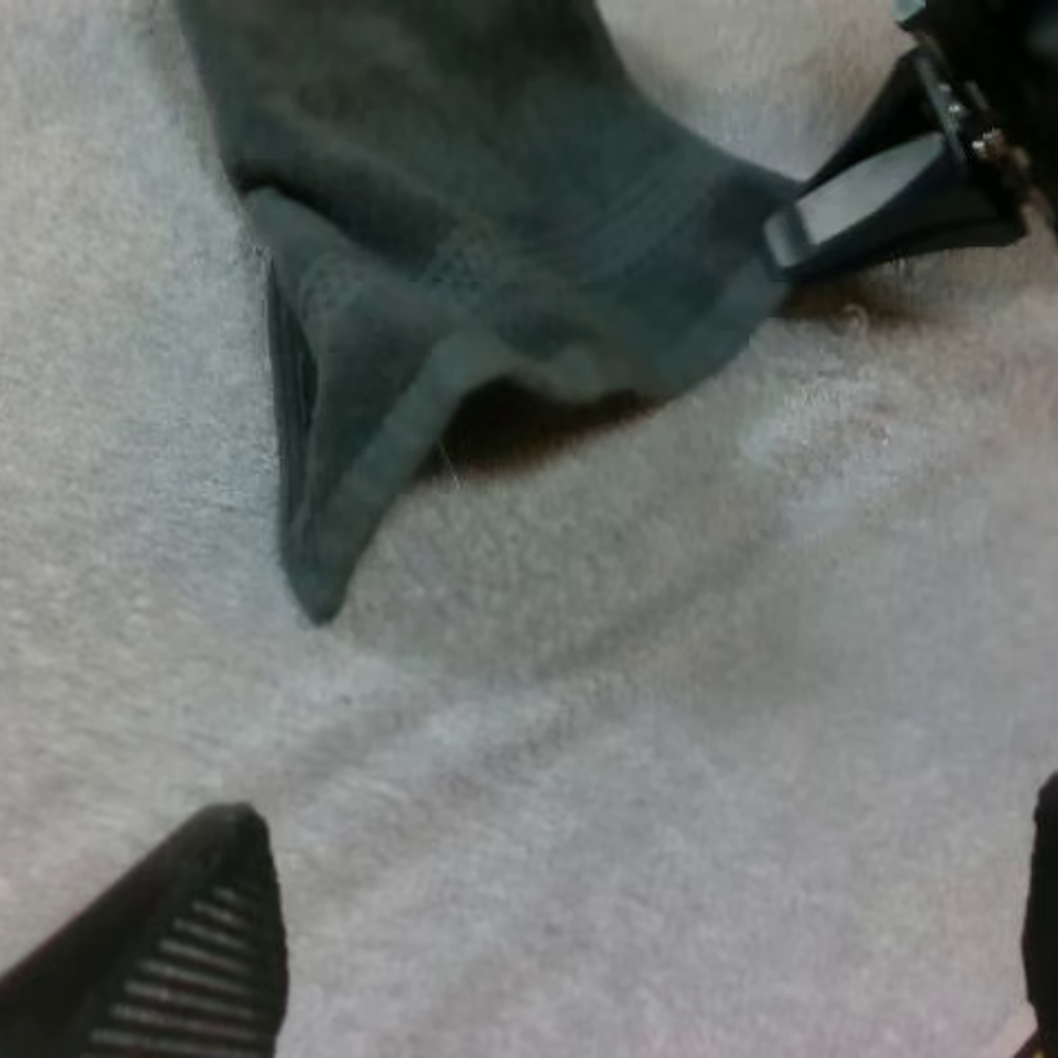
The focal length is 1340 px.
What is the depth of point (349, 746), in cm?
35.9
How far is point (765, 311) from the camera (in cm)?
46.1
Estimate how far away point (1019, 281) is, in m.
0.50
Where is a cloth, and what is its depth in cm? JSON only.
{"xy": [477, 208], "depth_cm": 44.7}
